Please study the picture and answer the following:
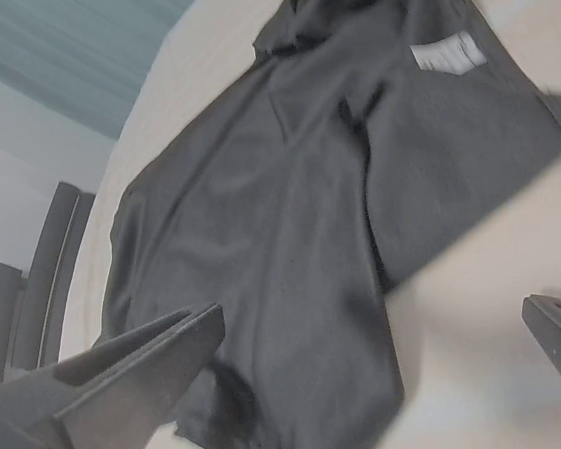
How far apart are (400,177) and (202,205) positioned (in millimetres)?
201

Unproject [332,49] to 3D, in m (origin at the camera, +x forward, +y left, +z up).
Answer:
(0.186, -0.029, 0.108)

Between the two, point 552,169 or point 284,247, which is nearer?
point 552,169

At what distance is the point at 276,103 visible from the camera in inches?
9.14

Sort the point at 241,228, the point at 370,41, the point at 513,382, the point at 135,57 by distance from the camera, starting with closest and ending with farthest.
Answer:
the point at 513,382 → the point at 370,41 → the point at 241,228 → the point at 135,57

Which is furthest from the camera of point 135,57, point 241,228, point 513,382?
point 135,57

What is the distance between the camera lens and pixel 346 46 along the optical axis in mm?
178

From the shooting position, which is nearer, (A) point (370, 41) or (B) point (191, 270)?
(A) point (370, 41)

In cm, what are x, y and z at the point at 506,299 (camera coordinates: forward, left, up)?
(9.6, -7.4, -3.0)

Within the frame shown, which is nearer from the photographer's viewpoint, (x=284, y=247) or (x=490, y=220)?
(x=490, y=220)

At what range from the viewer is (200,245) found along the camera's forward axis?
0.908 feet

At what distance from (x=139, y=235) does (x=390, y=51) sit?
378 mm

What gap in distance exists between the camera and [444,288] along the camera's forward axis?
11.6 centimetres

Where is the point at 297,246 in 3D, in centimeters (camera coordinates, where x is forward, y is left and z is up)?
(18.3, -0.9, -1.2)

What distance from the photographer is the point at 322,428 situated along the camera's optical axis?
140 mm

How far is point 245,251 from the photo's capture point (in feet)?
0.733

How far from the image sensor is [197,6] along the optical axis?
3.186 feet

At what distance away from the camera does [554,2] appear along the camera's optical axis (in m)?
0.090

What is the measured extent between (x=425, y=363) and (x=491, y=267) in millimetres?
44

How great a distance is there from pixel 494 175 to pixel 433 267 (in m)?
0.043

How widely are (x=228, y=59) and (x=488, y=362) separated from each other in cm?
43.1

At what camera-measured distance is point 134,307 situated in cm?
37.2

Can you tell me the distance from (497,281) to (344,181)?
0.090 metres
